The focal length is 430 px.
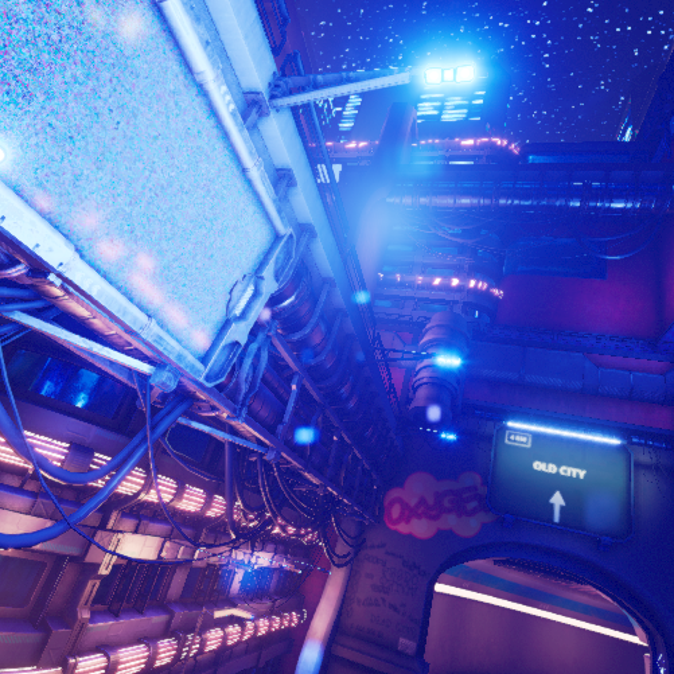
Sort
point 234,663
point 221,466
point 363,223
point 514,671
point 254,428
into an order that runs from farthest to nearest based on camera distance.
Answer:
point 514,671
point 363,223
point 234,663
point 221,466
point 254,428

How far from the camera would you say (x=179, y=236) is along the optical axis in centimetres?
560

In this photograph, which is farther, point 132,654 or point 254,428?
point 132,654

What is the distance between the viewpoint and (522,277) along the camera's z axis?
148 feet

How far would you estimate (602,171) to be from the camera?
1626 inches

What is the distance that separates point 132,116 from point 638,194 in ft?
154

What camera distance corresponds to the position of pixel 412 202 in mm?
46874

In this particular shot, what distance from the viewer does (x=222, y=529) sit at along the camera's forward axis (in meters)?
17.9

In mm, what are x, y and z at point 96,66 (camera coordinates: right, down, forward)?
(-2268, -2535, 4183)

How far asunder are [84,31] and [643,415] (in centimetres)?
3411

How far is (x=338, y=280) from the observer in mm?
11733

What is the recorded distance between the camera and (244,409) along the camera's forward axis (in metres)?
9.10

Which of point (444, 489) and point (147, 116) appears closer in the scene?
point (147, 116)

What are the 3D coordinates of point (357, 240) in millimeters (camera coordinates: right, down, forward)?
(1724, -8182, 37177)

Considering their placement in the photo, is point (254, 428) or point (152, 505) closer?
point (254, 428)

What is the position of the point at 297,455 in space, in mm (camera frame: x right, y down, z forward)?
(-1237, 3780, 13494)

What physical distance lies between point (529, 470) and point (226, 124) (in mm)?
26292

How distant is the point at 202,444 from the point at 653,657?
28.8 metres

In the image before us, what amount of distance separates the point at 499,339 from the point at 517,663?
37.1m

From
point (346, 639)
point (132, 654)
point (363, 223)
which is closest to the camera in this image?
point (132, 654)

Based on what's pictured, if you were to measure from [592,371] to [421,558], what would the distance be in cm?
1734

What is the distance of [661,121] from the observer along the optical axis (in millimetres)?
45995

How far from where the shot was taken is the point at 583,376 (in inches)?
1174
